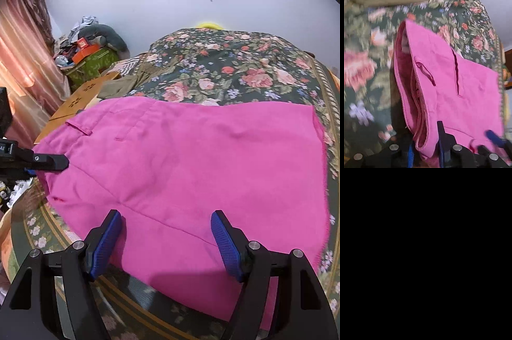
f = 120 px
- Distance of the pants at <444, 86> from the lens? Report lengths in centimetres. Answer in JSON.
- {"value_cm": 18.0}
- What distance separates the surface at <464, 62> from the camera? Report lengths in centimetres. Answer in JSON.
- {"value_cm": 27.5}
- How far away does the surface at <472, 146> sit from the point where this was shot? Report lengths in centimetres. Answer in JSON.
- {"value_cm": 17.3}
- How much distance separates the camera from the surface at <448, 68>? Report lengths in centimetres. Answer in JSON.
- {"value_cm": 19.8}
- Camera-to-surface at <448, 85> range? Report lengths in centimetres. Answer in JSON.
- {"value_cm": 18.6}
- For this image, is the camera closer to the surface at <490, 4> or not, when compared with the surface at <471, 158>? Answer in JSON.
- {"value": false}
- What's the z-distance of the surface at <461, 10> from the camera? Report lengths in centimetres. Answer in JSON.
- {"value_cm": 36.5}
